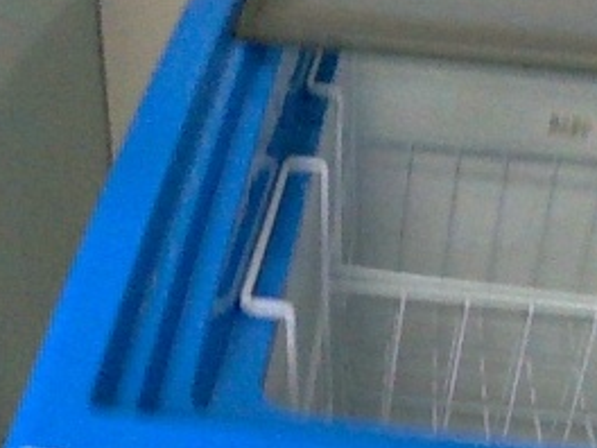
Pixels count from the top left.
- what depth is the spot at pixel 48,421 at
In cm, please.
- 24.5 centimeters
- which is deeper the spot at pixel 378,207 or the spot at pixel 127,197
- the spot at pixel 378,207
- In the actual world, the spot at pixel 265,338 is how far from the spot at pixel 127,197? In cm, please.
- 7.1 centimeters
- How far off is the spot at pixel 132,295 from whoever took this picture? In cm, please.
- 28.6 centimeters
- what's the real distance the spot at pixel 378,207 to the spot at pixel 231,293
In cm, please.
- 45.8 centimeters
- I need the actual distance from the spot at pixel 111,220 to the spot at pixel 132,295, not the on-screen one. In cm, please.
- 3.0 centimeters
